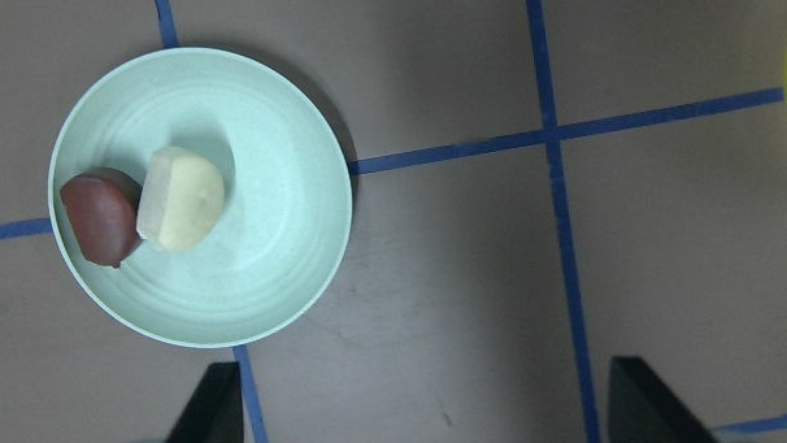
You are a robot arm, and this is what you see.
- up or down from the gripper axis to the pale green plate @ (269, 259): Down.
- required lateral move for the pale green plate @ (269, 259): Left.
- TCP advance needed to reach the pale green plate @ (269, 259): 262mm.
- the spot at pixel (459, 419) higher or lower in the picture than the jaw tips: Lower.
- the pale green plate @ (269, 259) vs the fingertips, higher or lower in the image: Higher.
